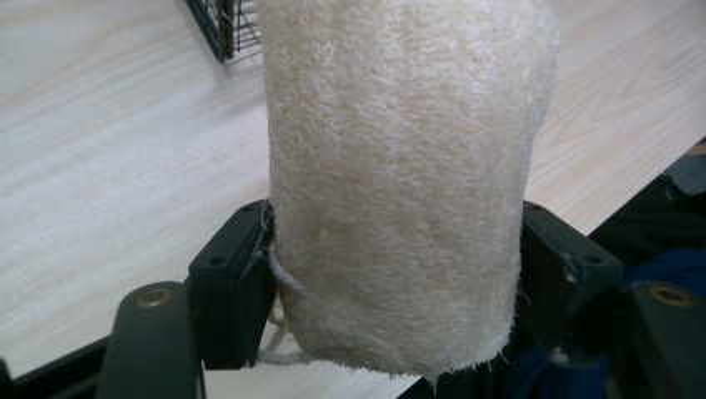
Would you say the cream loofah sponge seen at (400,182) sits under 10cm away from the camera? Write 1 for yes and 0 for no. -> 1
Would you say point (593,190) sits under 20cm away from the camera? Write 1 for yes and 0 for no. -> 0
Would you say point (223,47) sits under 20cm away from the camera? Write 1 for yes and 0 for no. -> 1
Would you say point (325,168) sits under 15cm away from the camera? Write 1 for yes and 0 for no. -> 1
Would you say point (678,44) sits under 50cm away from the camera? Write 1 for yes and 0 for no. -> 1
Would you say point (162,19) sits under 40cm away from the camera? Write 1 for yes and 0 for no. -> 1
